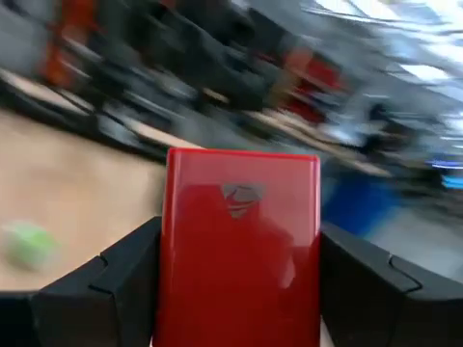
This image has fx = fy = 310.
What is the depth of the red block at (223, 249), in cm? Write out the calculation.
Real span ≈ 4.2 cm
Endpoints: (161, 247), (318, 253)
Apparent span = √((318 - 161)² + (253 - 247)²) = 157 px
Depth = focal length × real span / apparent span = 310 × 4.2 / 157 = 8.3 cm
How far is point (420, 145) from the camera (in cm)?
407.0
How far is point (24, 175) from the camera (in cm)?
42.6
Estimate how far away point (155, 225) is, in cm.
9.5
